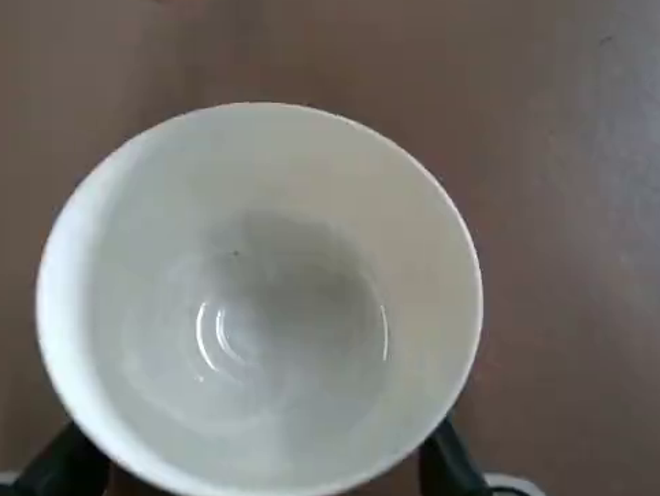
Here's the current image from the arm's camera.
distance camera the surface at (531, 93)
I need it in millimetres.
About 253 mm from the camera.
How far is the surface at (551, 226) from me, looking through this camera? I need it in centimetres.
It's about 21.8 cm away.
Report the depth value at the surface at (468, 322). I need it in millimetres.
The depth is 145 mm.
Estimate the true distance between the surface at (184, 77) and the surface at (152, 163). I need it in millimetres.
About 86 mm.
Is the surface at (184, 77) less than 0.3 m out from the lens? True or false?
true
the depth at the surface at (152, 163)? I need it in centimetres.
That's 16.6 cm.
